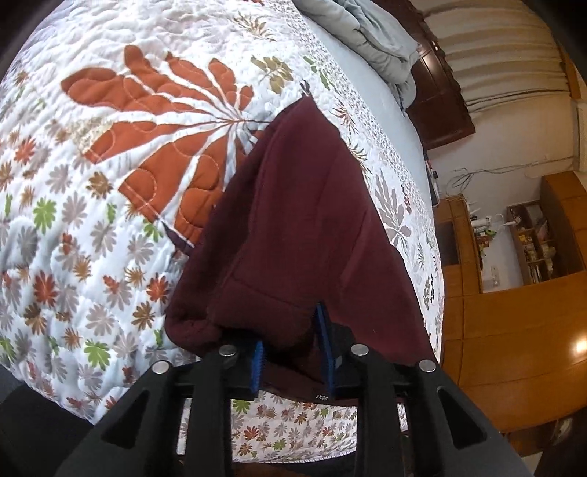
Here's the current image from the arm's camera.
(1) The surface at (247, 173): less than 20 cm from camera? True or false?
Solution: true
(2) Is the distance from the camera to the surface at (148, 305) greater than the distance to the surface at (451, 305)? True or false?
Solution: false
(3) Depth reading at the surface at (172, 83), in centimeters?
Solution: 10.1 cm
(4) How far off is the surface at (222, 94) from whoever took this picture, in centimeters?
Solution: 13.0 cm
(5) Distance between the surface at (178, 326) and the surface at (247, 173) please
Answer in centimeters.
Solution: 8.3 cm
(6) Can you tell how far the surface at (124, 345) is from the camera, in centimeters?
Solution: 7.2 cm
